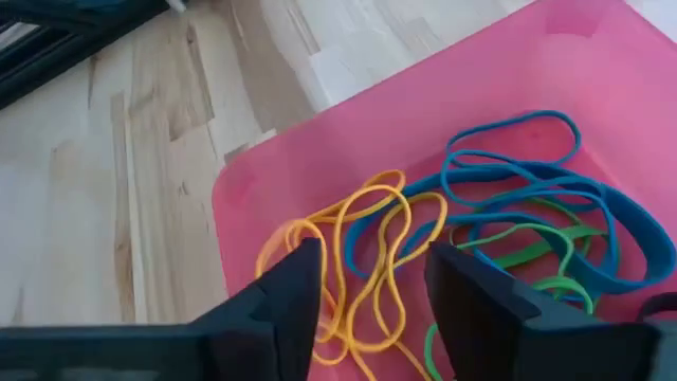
### Between point (99, 78) and the bin located at (264, 168), what's closest to the camera?
The bin located at (264, 168) is closer.

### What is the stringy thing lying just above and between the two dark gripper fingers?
It looks like a tangle of thin yellow-orange rubber bands.

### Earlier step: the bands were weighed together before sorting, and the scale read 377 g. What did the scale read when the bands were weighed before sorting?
The scale read 377 g.

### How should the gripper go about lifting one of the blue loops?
Pinch a raised part of the loop and lift slowly, so it can slip free of the other bands without snagging or snapping back.

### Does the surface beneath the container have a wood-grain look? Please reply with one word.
Yes

### nearer the camera? point (387, 60) or point (358, 109)
I'd say point (358, 109).

